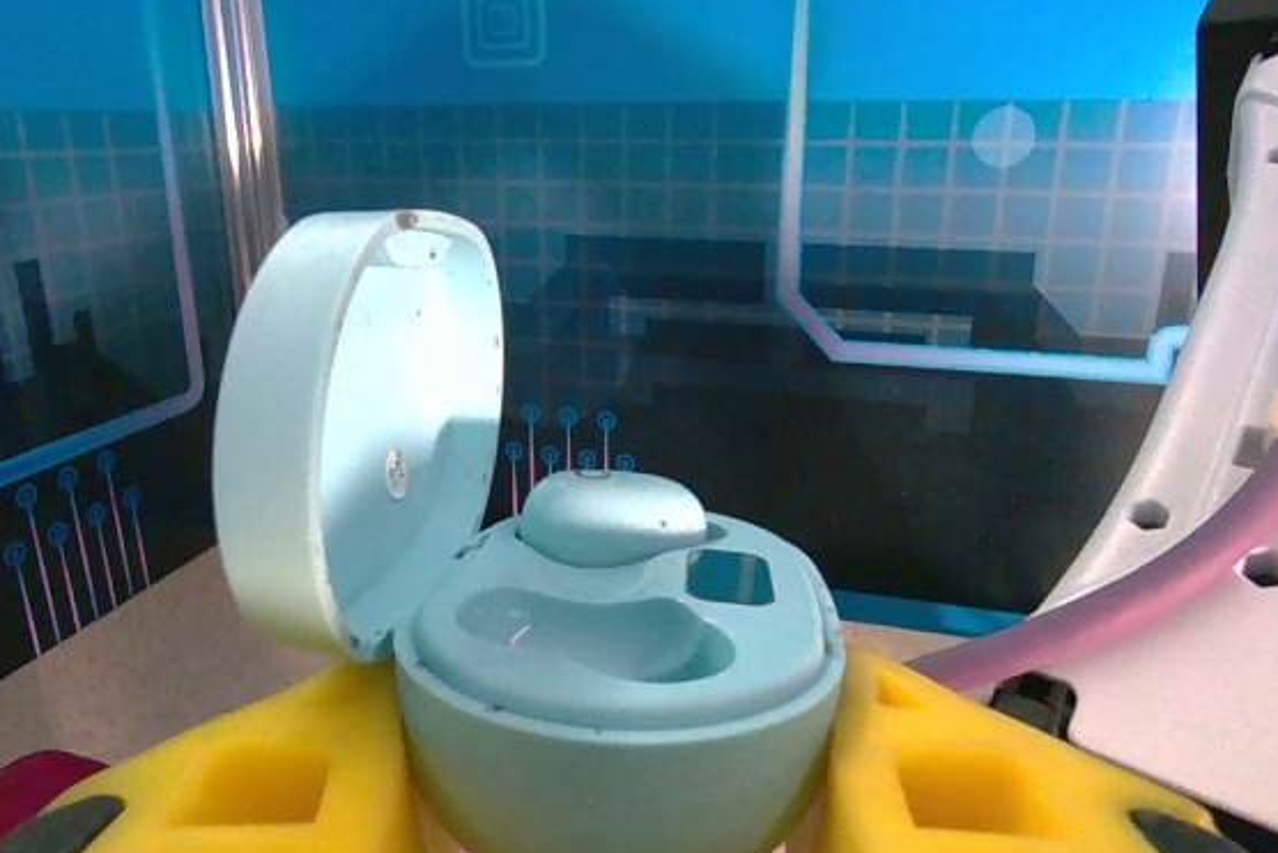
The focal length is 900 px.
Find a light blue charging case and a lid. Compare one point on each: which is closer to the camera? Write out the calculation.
Light blue charging case: at (598, 713), depth ≈ 6.5 cm
Lid: at (364, 369), depth ≈ 9.1 cm
Comparison: 6.5 < 9.1
Answer: light blue charging case
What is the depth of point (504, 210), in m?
0.789
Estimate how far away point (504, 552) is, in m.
0.093
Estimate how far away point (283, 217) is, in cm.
85.4
